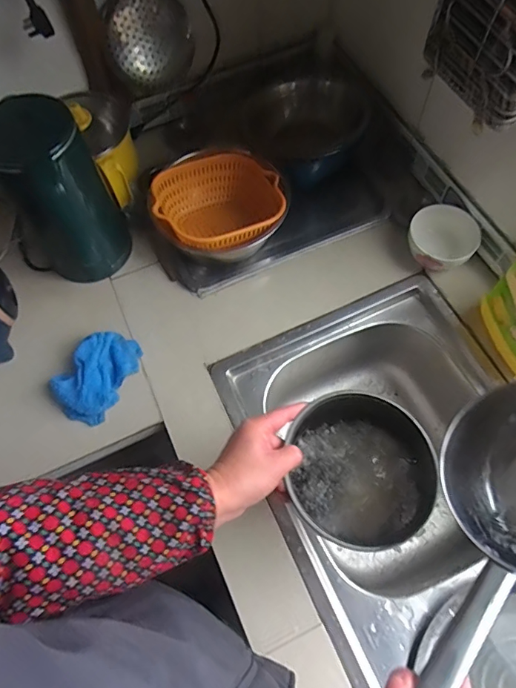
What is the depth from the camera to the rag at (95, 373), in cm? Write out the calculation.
Opposite edges: (121, 335), (66, 417)
Actual span across the view ≈ 14.4 cm
Span in the image = √((121 − 66)² + (417 − 335)²) = 99 px
Focal length ≈ 460 px
Distance = focal length × actual span / span in the image = 460 × 14.4 / 99 = 66.9 cm
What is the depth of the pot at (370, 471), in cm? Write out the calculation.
Opposite edges: (362, 393), (362, 552)
Actual span across the view ≈ 17.9 cm
Span in the image = 552 − 393 = 159 px
Distance = focal length × actual span / span in the image = 460 × 17.9 / 159 = 51.8 cm
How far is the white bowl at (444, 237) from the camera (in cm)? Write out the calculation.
Opposite edges: (407, 237), (481, 237)
Actual span across the view ≈ 11.9 cm
Span in the image = 481 − 407 = 74 px
Distance = focal length × actual span / span in the image = 460 × 11.9 / 74 = 74.0 cm
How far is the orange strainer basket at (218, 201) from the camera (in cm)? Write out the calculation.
Opposite edges: (149, 201), (287, 201)
Actual span across the view ≈ 22.7 cm
Span in the image = 287 − 149 = 138 px
Distance = focal length × actual span / span in the image = 460 × 22.7 / 138 = 75.7 cm
